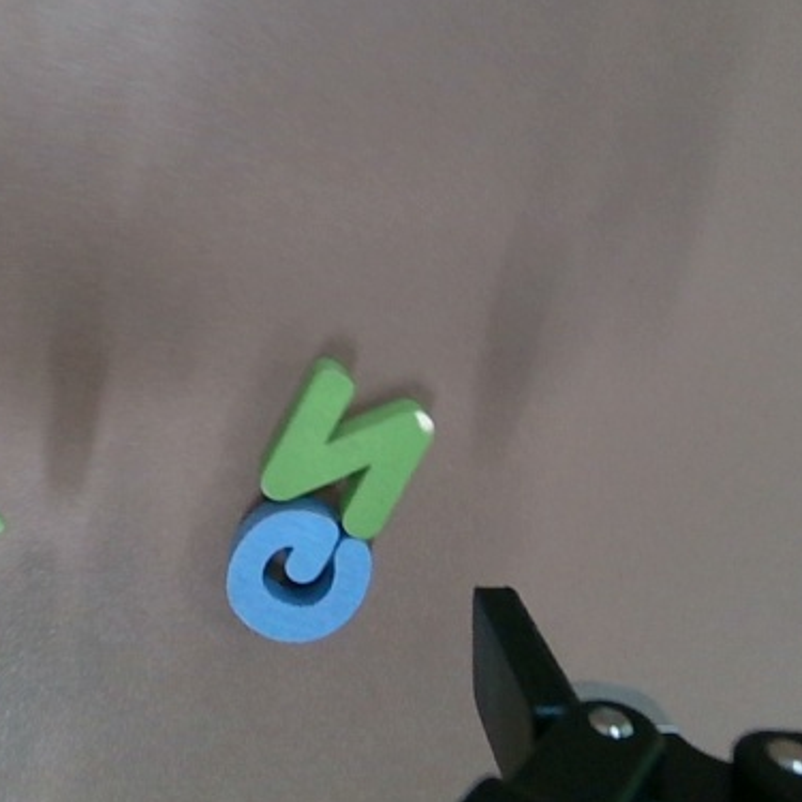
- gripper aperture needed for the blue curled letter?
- ~1.3 inches
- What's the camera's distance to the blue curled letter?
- ~7.2 inches
